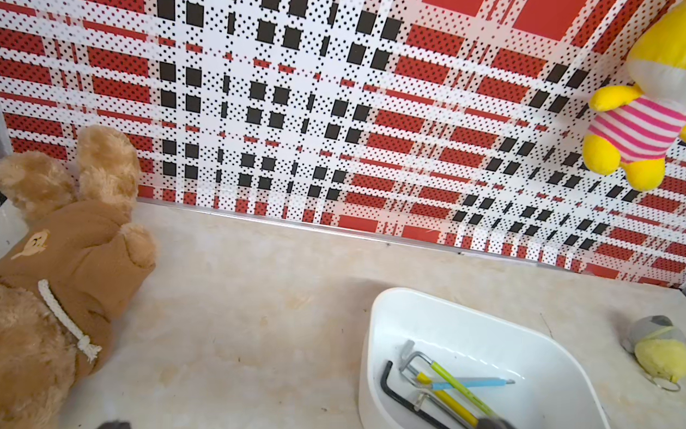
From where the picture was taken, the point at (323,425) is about 35.9 centimeters away.
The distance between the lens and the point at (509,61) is 49.7 centimeters.
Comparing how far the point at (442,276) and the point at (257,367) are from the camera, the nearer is the point at (257,367).
